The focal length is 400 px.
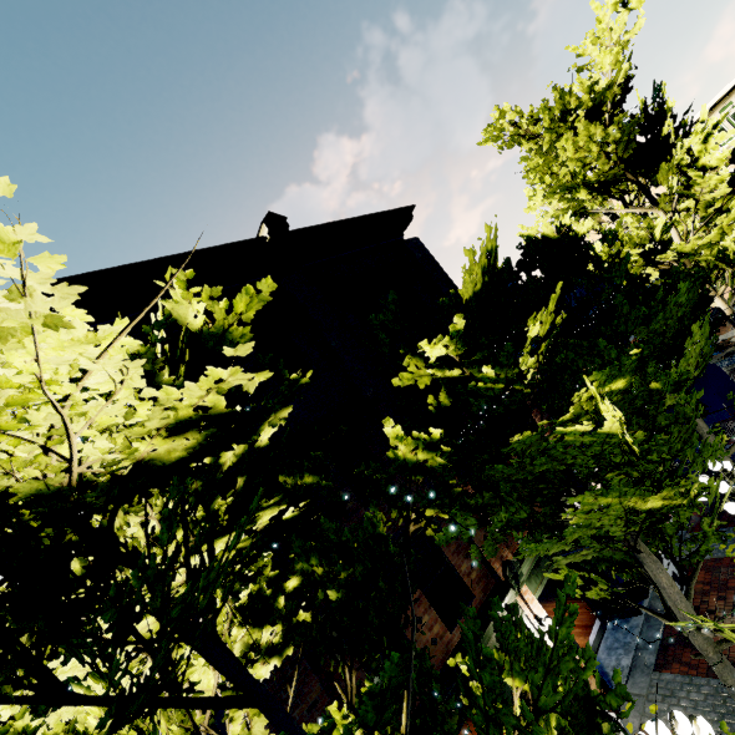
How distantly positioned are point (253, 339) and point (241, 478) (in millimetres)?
5867

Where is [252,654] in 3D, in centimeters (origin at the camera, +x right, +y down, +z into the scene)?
(-123, 306, 431)

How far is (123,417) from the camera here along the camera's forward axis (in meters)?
1.95

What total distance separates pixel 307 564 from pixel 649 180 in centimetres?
2206

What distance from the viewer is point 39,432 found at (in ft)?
5.88

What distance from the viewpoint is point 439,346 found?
6.04 metres

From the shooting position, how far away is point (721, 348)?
9.97 m

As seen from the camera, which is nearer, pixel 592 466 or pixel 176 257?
pixel 592 466

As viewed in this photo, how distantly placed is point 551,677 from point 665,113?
2017 cm

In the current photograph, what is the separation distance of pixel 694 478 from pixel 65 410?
9.30 metres

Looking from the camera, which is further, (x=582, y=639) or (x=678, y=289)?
(x=582, y=639)

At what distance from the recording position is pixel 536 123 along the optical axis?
16734 mm

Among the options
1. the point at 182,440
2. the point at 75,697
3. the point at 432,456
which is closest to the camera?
the point at 182,440

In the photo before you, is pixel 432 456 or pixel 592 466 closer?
pixel 432 456

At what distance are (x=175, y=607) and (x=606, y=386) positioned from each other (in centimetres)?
589

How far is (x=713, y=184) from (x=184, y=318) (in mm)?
19040

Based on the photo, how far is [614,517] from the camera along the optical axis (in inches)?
236

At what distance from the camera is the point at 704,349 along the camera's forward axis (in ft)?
32.2

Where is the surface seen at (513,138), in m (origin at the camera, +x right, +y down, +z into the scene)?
(6.24, -9.75, 16.77)

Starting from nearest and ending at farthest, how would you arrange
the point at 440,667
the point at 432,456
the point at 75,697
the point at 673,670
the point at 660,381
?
the point at 75,697 → the point at 432,456 → the point at 660,381 → the point at 440,667 → the point at 673,670

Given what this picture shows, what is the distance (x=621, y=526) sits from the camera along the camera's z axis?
6.18m

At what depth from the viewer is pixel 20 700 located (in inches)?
93.2

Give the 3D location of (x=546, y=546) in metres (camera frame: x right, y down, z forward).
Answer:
(2.88, 2.87, 6.39)
